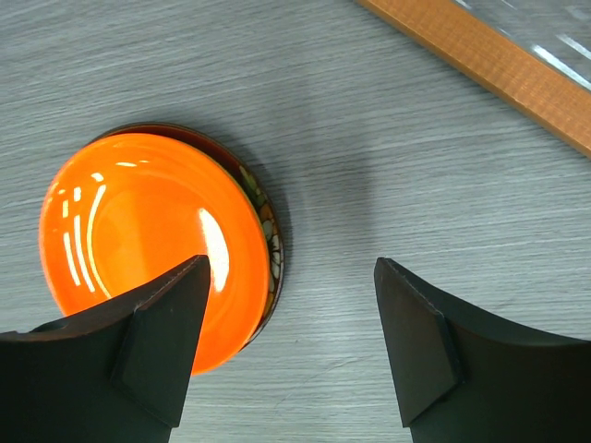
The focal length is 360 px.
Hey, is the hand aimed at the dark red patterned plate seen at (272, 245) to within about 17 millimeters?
no
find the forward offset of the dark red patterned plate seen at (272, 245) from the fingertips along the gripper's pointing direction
Looks like 39 millimeters.
